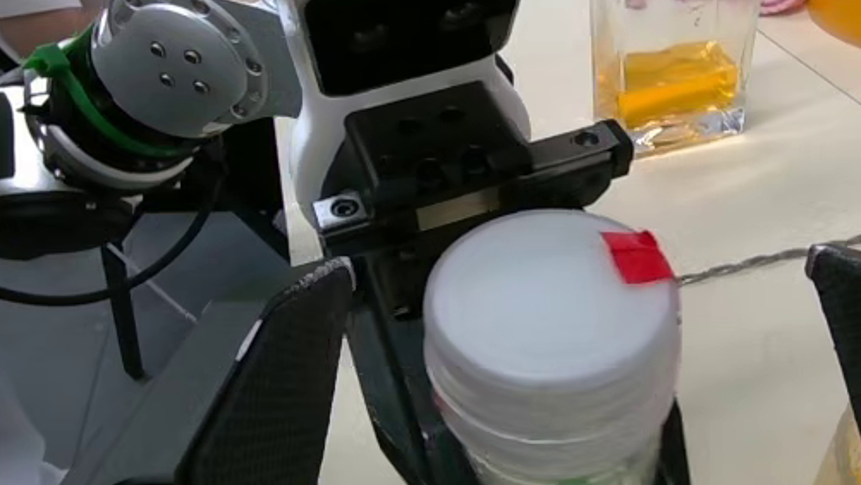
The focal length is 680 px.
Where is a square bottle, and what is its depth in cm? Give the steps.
Pixel: (676, 31)
Endpoints: (592, 31), (755, 31)
Size in the image = 755 - 592 = 163 px
Physical size ~ 9.8 cm
Depth = focal length * physical size / size in the image = 680 * 9.8 / 163 = 40.9 cm
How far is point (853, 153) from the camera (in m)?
0.43
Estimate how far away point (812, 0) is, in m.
0.56
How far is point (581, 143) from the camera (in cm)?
15.7
